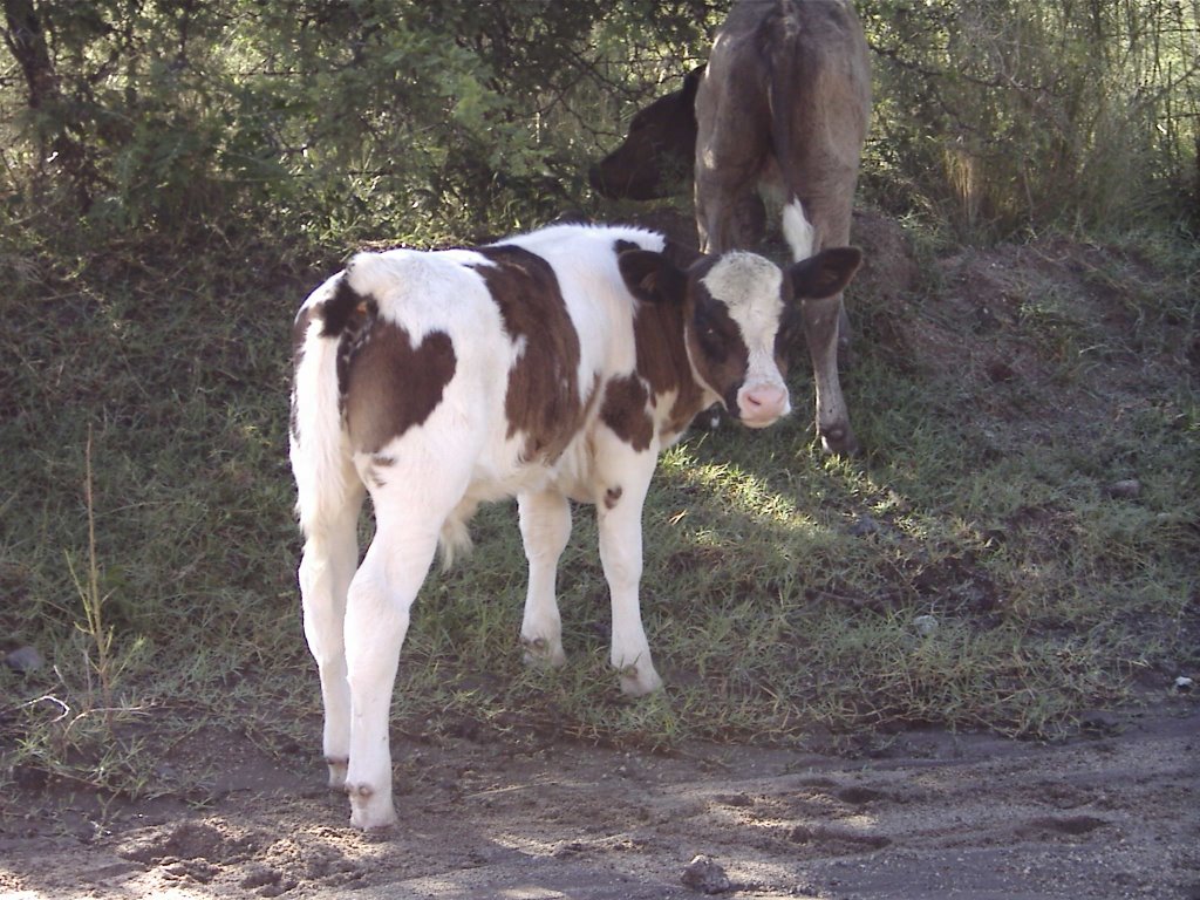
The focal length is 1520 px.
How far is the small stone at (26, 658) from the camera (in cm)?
567.6
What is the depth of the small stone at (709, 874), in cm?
409.4
